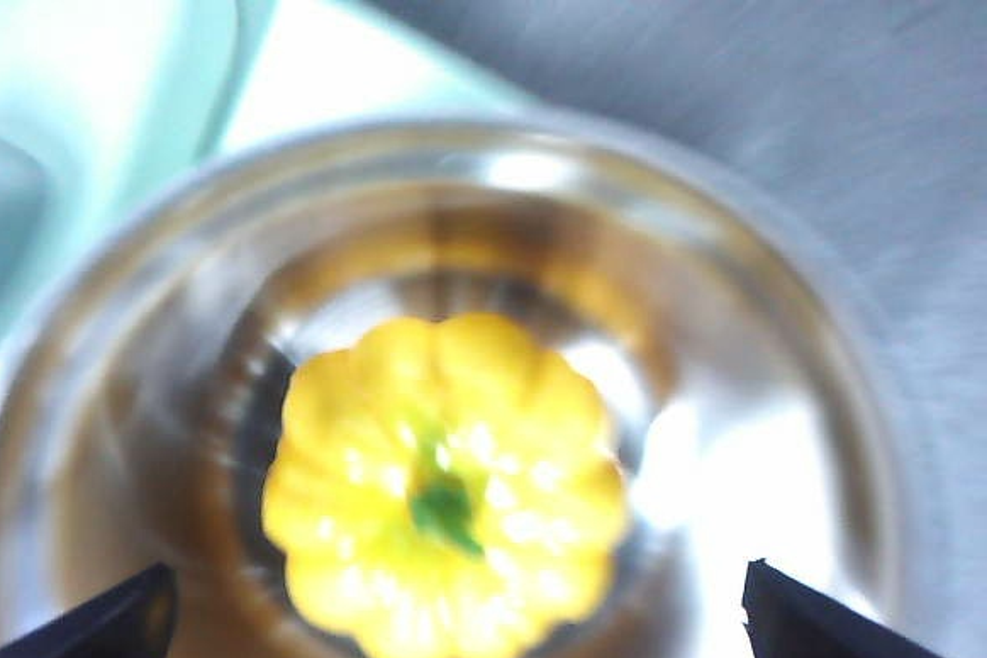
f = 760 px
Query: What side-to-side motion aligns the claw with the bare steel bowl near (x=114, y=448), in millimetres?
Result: Left: 64 millimetres
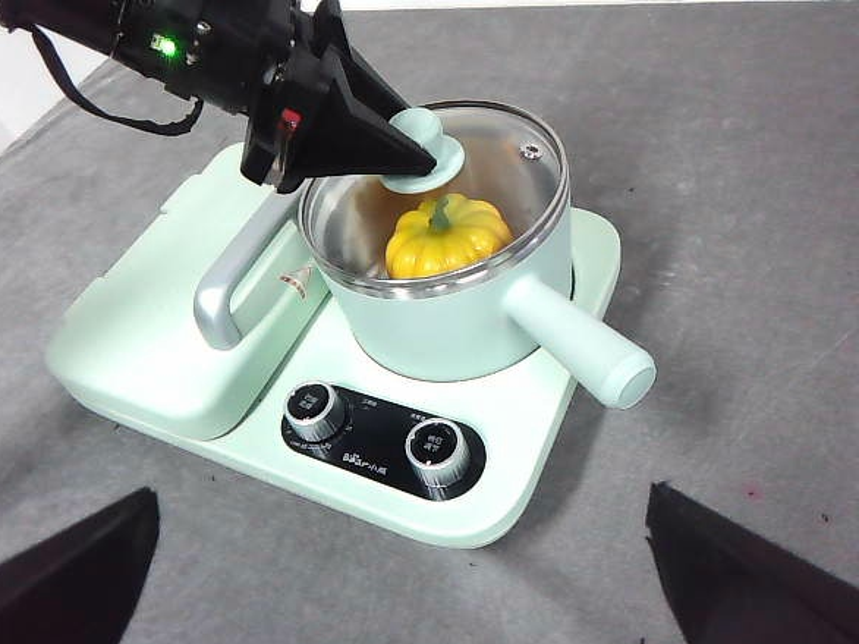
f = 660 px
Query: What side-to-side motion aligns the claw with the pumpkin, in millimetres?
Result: Right: 29 millimetres
